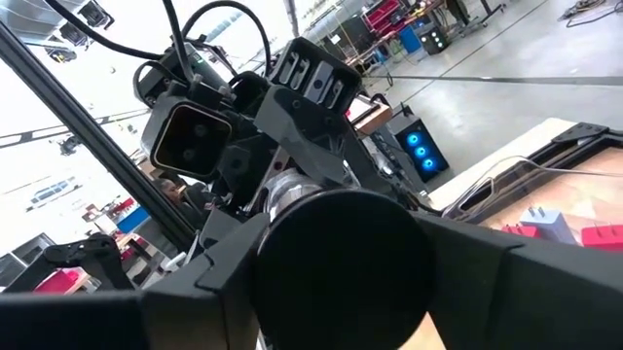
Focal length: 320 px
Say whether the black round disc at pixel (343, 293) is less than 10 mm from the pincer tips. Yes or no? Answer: No
